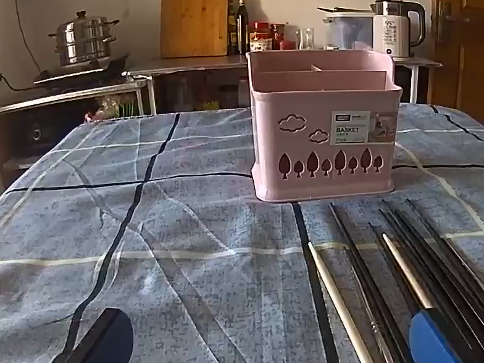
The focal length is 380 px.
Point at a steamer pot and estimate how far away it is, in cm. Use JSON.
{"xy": [86, 41], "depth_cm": 129.5}
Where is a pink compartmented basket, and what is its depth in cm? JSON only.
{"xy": [324, 127], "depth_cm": 35.4}
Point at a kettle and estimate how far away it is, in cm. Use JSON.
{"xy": [398, 25], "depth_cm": 124.4}
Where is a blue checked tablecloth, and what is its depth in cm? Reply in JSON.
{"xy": [185, 269], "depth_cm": 28.2}
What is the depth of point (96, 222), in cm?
34.7
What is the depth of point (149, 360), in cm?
20.4
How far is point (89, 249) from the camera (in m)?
0.307
